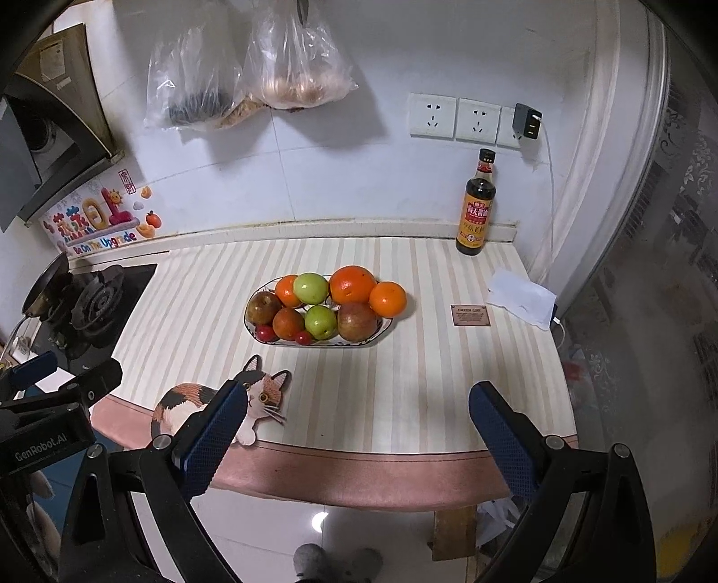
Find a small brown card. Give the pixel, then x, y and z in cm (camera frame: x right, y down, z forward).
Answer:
[469,315], at (21.3, 1.9, 49.8)

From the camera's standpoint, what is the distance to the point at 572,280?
51.5 cm

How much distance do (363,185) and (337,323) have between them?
0.308m

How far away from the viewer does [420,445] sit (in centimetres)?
36.2

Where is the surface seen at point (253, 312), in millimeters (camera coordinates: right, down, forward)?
(-179, 14, 458)

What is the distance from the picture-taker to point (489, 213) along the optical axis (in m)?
0.510

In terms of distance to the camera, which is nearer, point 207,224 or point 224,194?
point 224,194

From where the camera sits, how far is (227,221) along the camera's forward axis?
2.121ft

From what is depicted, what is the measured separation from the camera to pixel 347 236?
0.658 m

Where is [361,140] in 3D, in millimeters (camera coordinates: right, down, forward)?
(10, -321, 476)

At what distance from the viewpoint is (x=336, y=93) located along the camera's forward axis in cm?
33.0

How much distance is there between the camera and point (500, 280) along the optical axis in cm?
51.5

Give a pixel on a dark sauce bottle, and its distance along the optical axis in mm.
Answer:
[478,206], 498 mm

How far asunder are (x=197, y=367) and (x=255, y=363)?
0.415 ft

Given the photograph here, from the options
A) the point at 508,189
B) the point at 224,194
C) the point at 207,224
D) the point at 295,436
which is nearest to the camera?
the point at 295,436

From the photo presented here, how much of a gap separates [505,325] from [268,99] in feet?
1.867

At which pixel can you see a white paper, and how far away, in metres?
[523, 298], 0.486 metres

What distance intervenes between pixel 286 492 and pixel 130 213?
843 millimetres

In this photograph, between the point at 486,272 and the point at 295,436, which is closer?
the point at 295,436

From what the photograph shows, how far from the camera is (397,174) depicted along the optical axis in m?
0.534
